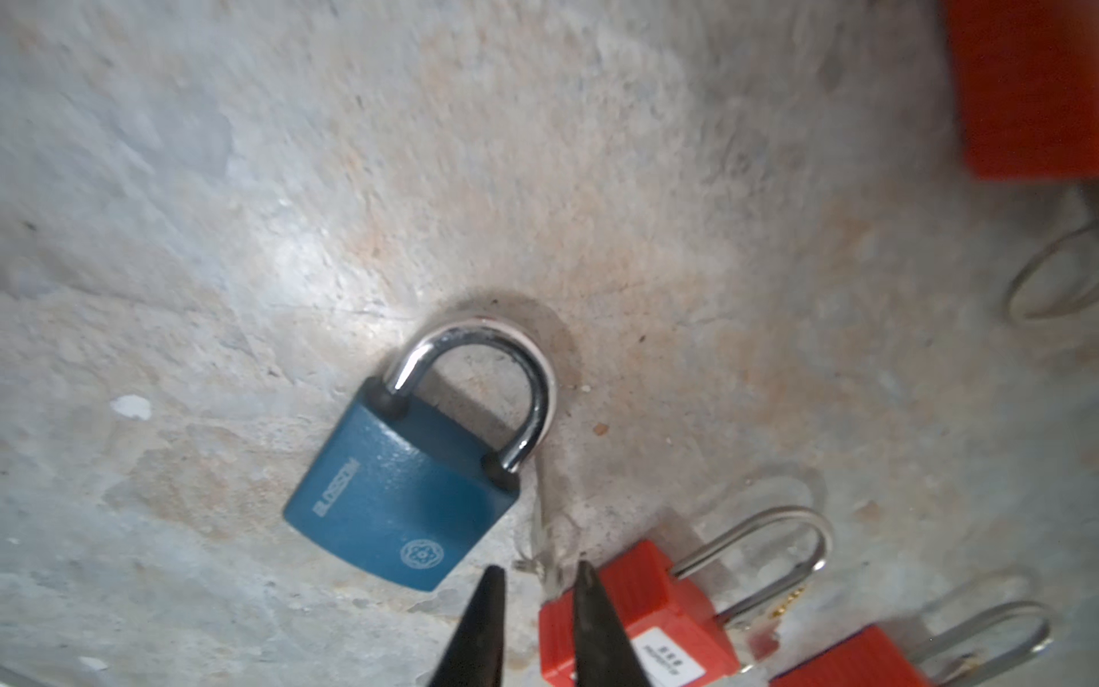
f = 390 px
Moving the shackle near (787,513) which way, left or right, would make it less off-centre in the picture?
a) left b) right
Answer: a
To stack the blue padlock on top of the shackle, which way across the picture must the blue padlock be moved, right or left?
a) left b) right
Answer: b
